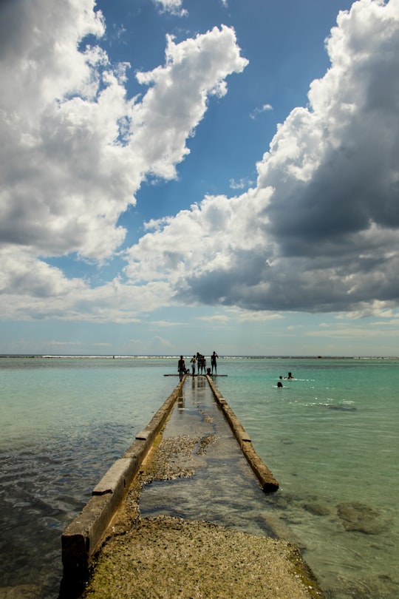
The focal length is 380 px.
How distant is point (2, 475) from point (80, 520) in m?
4.45

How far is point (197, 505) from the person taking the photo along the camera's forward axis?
5.48 m

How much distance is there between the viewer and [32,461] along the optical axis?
28.1 feet

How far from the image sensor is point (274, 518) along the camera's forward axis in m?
5.30

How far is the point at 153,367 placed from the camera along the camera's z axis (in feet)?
236

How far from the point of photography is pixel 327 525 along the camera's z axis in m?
5.36

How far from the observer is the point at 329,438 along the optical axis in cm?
1123

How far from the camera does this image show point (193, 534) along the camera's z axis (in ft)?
14.6

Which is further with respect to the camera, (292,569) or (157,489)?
(157,489)

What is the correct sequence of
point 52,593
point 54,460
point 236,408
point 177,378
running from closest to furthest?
point 52,593, point 54,460, point 236,408, point 177,378

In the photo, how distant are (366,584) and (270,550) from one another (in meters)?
1.03

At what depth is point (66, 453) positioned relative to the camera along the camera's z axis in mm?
9219

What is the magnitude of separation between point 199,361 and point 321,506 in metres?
35.9

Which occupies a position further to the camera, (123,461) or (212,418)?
(212,418)

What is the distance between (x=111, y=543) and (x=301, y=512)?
298cm

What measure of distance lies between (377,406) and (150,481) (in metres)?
16.2

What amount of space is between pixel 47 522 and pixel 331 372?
57.3 metres

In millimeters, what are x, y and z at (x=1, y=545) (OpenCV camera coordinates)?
(-2475, 3076, 4703)

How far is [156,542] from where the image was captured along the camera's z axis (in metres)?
4.22

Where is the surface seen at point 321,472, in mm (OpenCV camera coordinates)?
(2556, 3628, 7898)

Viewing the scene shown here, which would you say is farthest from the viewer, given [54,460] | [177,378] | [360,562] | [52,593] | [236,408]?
[177,378]

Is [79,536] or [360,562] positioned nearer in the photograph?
[79,536]

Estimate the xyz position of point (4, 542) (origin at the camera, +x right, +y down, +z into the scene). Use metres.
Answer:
(-2.49, 3.09, 4.79)
